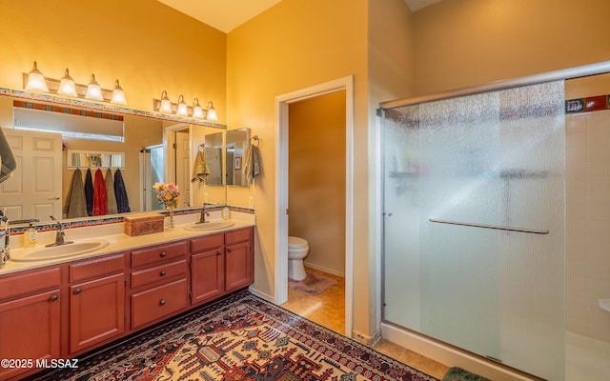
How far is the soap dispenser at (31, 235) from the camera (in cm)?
200.2
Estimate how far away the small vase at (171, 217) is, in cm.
283.4
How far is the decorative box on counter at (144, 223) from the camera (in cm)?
247.7
